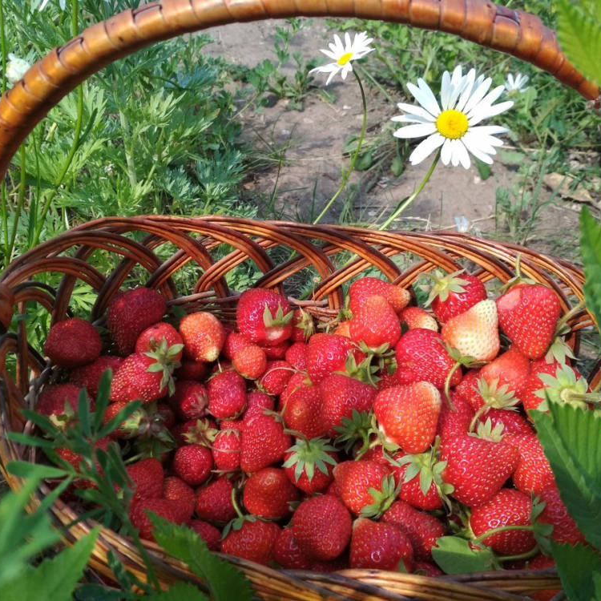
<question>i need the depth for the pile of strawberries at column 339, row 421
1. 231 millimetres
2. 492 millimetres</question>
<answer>2.</answer>
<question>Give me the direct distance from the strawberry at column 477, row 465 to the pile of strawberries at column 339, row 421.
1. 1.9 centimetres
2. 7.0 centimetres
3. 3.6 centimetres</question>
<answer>2.</answer>
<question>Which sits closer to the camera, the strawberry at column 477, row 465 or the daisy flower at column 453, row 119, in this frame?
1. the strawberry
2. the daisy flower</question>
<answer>1.</answer>
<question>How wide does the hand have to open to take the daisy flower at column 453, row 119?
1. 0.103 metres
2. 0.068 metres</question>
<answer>2.</answer>
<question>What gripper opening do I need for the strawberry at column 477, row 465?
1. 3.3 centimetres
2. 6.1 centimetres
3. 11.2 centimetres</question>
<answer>1.</answer>
